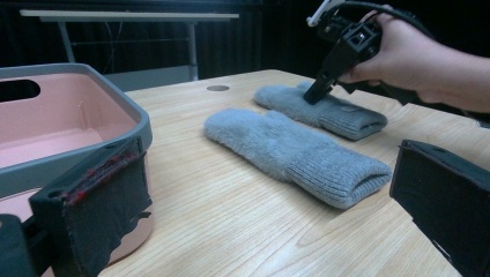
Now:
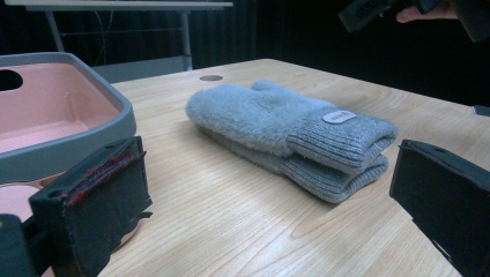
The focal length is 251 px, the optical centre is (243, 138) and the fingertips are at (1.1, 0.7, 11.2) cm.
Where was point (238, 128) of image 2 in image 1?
[247, 148]
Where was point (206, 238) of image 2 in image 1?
[215, 244]
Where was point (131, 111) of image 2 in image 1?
[148, 122]
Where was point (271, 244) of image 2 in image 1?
[278, 251]
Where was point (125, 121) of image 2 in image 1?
[142, 132]
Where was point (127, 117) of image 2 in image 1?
[144, 128]
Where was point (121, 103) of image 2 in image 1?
[139, 114]
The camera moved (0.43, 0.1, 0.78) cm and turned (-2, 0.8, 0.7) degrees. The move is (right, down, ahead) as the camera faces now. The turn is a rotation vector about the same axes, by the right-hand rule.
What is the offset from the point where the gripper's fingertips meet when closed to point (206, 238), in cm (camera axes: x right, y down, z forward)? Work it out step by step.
In image 1: (215, 244)
Lens distortion: small
Without the rotation = (215, 244) rotated by (2, -0.8, -0.7) degrees = (213, 234)
Parallax in x = 213 - 206 = 7 px, too small to triangulate
Depth by eye: about 17.4 cm
Right of the camera = (x - centre x) * depth / focal length = (206 - 243) * 17.4 / 251 = -2.6 cm
Down from the camera = (y - centre y) * depth / focal length = (238 - 138) * 17.4 / 251 = 6.9 cm
Offset = (right, down, depth) - fingertips = (-2.6, 6.9, 17.4) - (1.1, 0.7, 11.2) = (-3.7, 6.2, 6.2) cm
Is that point where the fingertips would close? no
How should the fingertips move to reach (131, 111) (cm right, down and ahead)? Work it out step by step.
In image 1: (148, 122)
Lens distortion: small
Without the rotation = (148, 122) rotated by (2, -0.8, -0.7) degrees = (143, 114)
Parallax in x = 143 - 131 = 12 px
Pixels from centre = 143 - 243 = -100 px
Depth = (focal length * move right - pixels from centre * move ahead) / parallax = (251 * 0.43 - (-100) * 0.78) / 12 = (107.93 - (-78)) / 12 = 185.93 / 12 = 15.5 cm
Right of the camera = (x - centre x) * depth / focal length = (131 - 243) * 15.5 / 251 = -6.9 cm
Down from the camera = (y - centre y) * depth / focal length = (111 - 138) * 15.5 / 251 = -1.7 cm
Offset = (right, down, depth) - fingertips = (-6.9, -1.7, 15.5) - (1.1, 0.7, 11.2) = (-8.0, -2.4, 4.3) cm
Is that point where the fingertips would close? no
